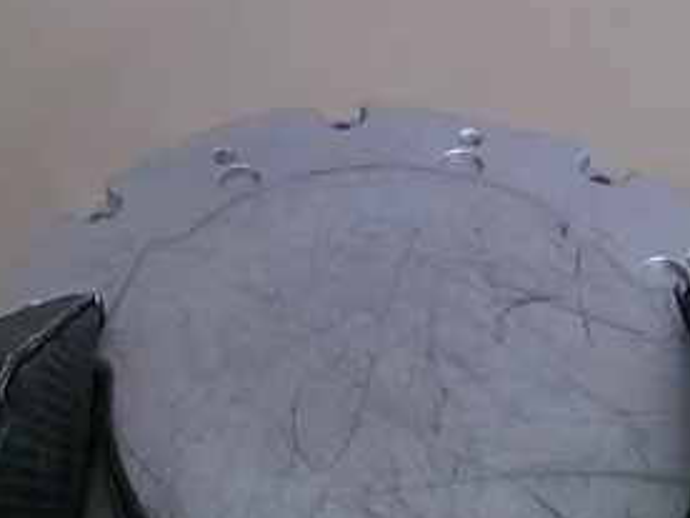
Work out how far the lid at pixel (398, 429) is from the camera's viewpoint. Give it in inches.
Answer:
3.6
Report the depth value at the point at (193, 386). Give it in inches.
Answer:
3.7
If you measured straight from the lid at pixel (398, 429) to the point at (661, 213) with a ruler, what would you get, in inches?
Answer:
1.6
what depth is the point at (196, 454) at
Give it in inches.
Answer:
3.5
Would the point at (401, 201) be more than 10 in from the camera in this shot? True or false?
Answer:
False.
